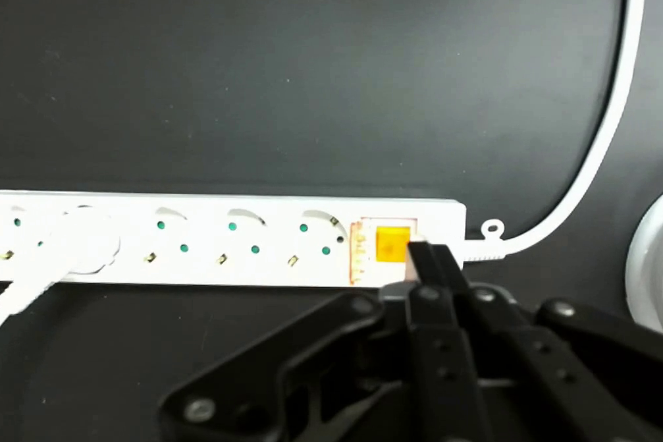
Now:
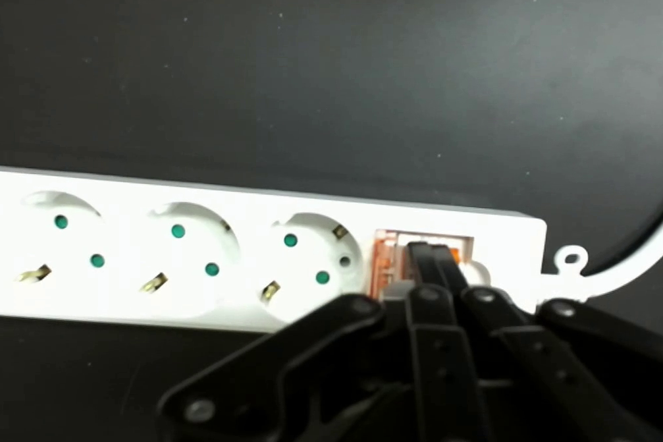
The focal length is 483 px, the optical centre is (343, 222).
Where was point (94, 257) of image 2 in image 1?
[182, 246]
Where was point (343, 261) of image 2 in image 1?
[339, 239]
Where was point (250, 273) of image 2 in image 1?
[279, 250]
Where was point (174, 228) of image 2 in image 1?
[230, 224]
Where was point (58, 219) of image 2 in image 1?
[159, 223]
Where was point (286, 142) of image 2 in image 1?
[297, 163]
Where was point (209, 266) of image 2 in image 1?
[253, 247]
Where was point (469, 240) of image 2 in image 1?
[416, 220]
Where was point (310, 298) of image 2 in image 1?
[318, 265]
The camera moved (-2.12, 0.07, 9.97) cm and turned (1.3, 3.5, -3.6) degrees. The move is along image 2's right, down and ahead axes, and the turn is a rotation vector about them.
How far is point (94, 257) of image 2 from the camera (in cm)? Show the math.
Match in image 1: (182, 246)
Lens distortion: small
Corrected for the turn = (182, 246) rotated by (-1.3, -3.5, 3.6) degrees = (147, 246)
Shift in x = 147 − 94 = 53 px
Pixels from centre = 147 − 343 = -196 px
Depth = (focal length × move right − pixels from centre × move ahead) ÷ shift = (483 × (-2.12) − (-196) × 9.97) ÷ 53 = (-1023.96 − (-1954.12)) ÷ 53 = 930.16 ÷ 53 = 17.6 cm
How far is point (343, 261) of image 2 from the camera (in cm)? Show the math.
Match in image 1: (339, 239)
Lens distortion: small
Corrected for the turn = (339, 239) rotated by (-1.3, -3.5, 3.6) degrees = (308, 249)
Shift in x = 308 − 343 = -35 px
Pixels from centre = 308 − 343 = -35 px
Depth = (focal length × move right − pixels from centre × move ahead) ÷ shift = (483 × (-2.12) − (-35) × 9.97) ÷ (-35) = (-1023.96 − (-348.95)) ÷ (-35) = -675.01 ÷ (-35) = 19.3 cm
